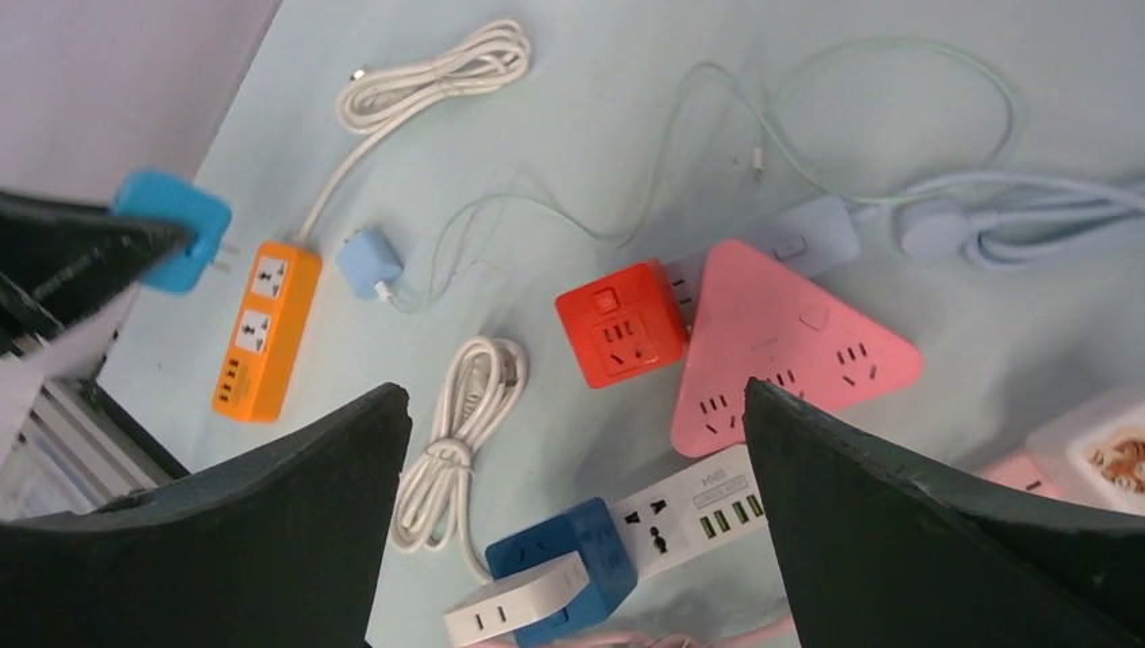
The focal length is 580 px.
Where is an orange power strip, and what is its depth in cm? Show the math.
Pixel: (288, 266)
Endpoints: (242, 420), (292, 246)
Apparent span = √((292 - 242)² + (420 - 246)²) = 181 px
True span ≈ 15.7 cm
Distance from the camera = focal length × true span / apparent span = 580 × 15.7 / 181 = 50.3 cm
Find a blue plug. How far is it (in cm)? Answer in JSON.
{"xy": [157, 196], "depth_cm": 32.7}
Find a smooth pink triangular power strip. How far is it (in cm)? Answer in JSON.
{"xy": [777, 334], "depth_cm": 33.7}
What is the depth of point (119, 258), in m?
0.31
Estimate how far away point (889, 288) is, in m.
0.36
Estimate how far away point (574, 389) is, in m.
0.43
